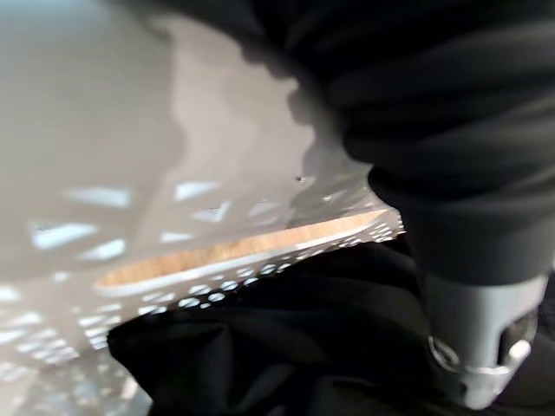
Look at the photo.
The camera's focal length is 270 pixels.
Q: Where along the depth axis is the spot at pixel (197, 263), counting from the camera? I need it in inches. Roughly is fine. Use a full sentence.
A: Measured from the camera, the spot at pixel (197, 263) is 5 inches away.
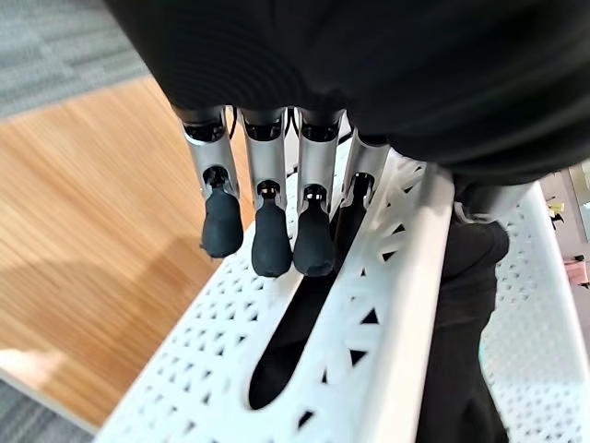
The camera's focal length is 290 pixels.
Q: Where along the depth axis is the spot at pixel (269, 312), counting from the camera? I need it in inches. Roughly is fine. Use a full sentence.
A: Measured from the camera, the spot at pixel (269, 312) is 5 inches away.
